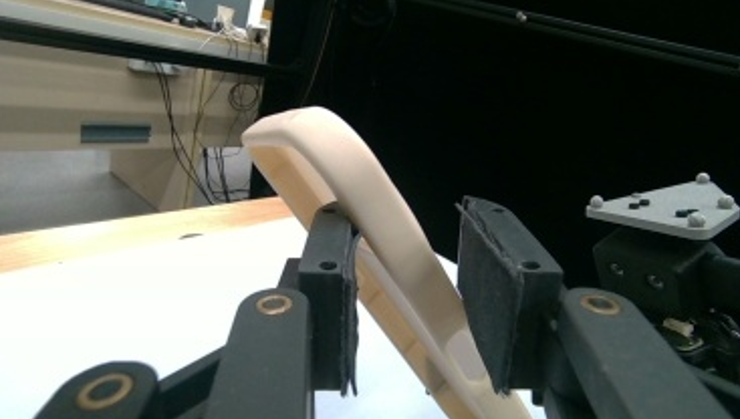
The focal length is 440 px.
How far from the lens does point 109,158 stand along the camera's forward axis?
2001 millimetres

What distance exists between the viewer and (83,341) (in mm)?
297

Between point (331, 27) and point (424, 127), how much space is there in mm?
448

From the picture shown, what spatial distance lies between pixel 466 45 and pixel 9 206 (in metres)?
1.65

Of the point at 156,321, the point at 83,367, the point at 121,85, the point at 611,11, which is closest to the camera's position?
the point at 83,367

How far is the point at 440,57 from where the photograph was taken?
1.38 metres

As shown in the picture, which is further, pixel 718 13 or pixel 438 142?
pixel 438 142

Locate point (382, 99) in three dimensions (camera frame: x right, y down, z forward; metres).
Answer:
(0.042, -0.392, 1.561)

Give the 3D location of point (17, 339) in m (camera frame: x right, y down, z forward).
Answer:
(-0.233, 0.086, 0.283)

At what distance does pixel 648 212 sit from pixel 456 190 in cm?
123.1

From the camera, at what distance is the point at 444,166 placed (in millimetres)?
1427

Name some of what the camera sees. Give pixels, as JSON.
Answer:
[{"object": "case", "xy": [359, 218]}]

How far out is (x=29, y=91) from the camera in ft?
3.83

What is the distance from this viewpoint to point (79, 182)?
5.955ft

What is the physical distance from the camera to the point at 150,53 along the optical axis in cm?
106.2

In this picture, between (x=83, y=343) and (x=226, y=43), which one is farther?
(x=226, y=43)

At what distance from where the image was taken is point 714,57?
36.65 inches

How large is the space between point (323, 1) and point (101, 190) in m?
1.22
